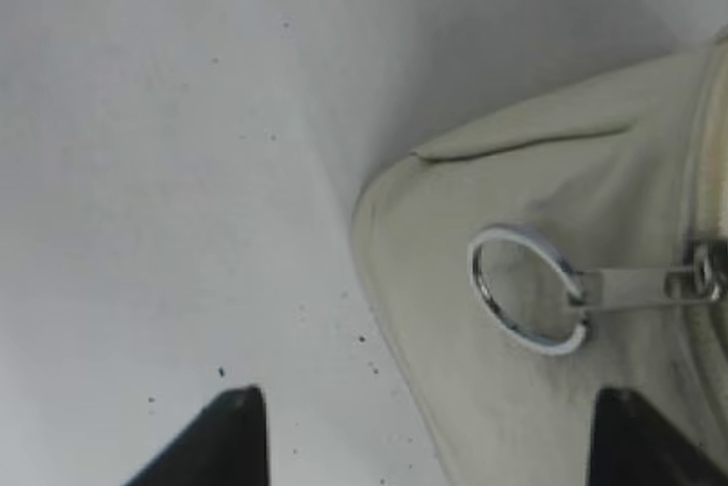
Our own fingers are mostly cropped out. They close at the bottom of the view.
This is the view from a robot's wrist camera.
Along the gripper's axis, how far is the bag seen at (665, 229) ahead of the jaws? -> 4.6 cm
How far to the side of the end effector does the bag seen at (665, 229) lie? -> right 4.2 cm
